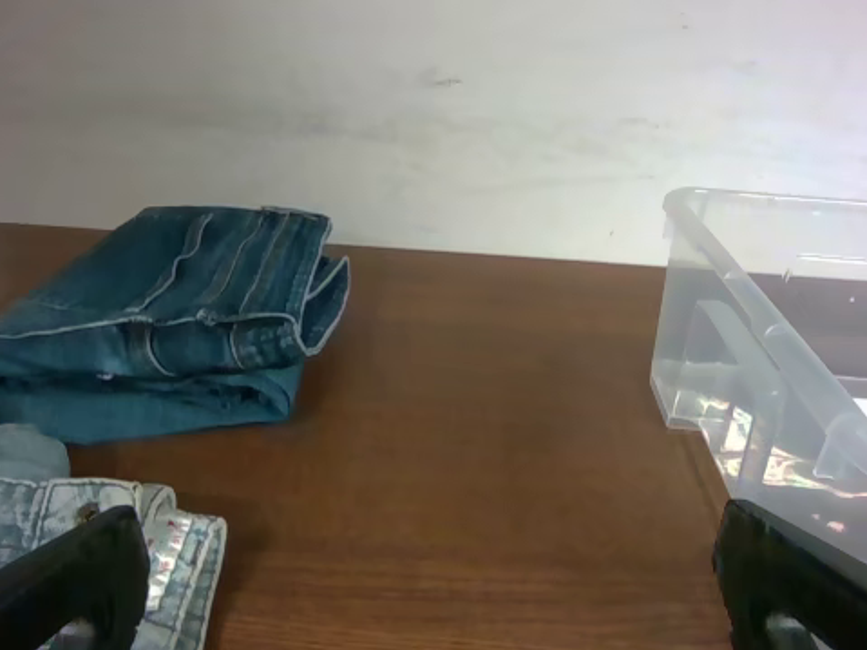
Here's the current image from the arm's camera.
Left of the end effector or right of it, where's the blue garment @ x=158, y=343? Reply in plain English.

To bring the tool in line with the blue garment @ x=158, y=343, nudge it left.

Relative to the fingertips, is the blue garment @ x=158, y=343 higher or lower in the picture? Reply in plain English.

In the picture, the blue garment @ x=158, y=343 appears higher than the fingertips.

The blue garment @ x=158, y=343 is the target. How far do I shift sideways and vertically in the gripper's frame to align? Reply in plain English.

Aligning the claw with the blue garment @ x=158, y=343 in the gripper's own frame takes 164 mm left and 89 mm down.

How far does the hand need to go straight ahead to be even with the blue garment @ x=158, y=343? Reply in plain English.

The axial distance from the jaws to the blue garment @ x=158, y=343 is 236 mm.

